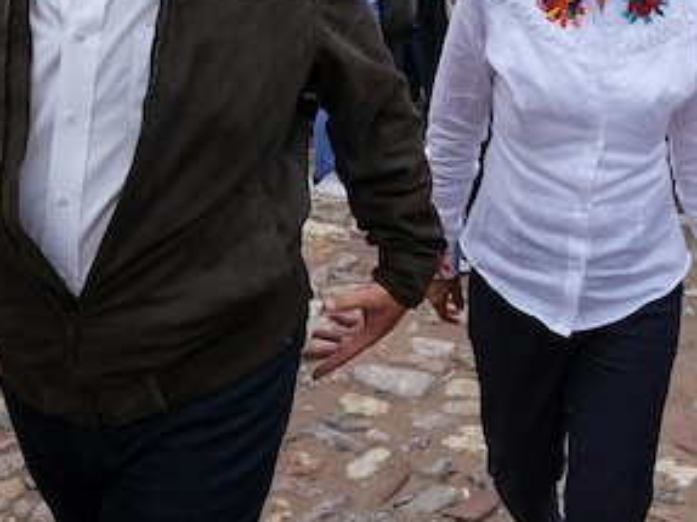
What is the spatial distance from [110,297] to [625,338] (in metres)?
1.14

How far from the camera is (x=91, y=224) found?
1952mm

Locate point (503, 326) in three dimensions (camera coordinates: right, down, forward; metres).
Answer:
(0.35, 0.15, 2.72)

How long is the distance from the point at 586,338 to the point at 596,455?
0.25 m

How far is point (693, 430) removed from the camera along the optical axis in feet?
13.8

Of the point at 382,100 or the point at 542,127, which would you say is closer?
the point at 382,100

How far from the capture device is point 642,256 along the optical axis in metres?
2.58

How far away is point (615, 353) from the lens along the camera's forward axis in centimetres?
257

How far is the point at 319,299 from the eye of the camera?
5528 mm

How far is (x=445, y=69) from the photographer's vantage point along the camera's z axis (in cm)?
288

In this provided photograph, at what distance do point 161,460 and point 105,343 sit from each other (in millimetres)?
226

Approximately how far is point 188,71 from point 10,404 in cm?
70

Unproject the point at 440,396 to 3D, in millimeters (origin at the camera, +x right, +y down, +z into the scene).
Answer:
(355, 508, 4604)

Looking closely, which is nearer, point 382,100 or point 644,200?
point 382,100

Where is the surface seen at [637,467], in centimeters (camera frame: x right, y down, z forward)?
(61, 44, 253)

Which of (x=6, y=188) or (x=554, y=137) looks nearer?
(x=6, y=188)

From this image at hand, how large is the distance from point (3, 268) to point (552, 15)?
126 cm

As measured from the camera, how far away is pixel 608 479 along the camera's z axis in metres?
2.51

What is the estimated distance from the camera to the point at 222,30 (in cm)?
193

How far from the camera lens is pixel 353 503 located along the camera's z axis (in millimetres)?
3911

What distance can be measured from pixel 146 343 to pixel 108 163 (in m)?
0.28
